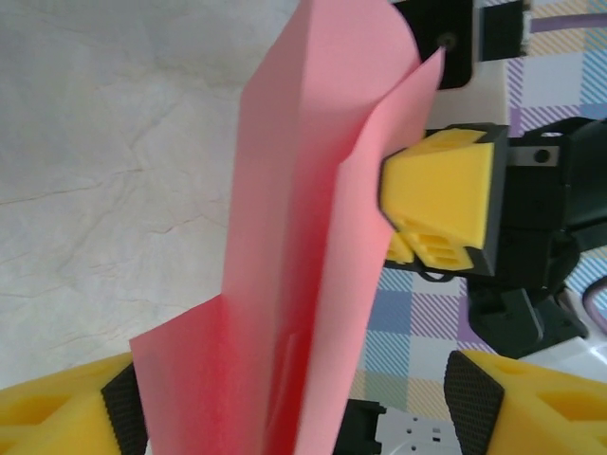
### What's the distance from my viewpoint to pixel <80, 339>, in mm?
221 millimetres

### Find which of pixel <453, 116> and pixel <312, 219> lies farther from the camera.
pixel <453, 116>

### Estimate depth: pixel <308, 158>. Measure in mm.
94 millimetres

